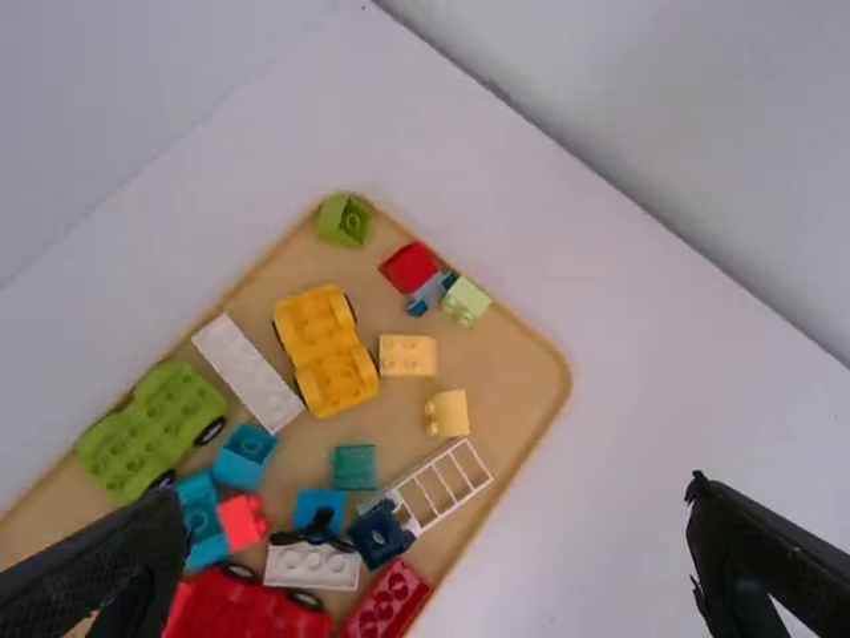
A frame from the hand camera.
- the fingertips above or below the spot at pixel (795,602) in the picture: Above.
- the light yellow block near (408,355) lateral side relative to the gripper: Left.
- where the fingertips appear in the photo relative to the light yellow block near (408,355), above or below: Below.
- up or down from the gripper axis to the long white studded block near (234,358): Down.
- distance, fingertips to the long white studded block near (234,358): 33 cm.
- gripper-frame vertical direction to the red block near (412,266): Down.
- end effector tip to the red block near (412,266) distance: 34 cm.
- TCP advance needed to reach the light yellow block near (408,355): 28 cm.
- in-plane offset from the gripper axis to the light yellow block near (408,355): Left by 2 cm and down by 13 cm.
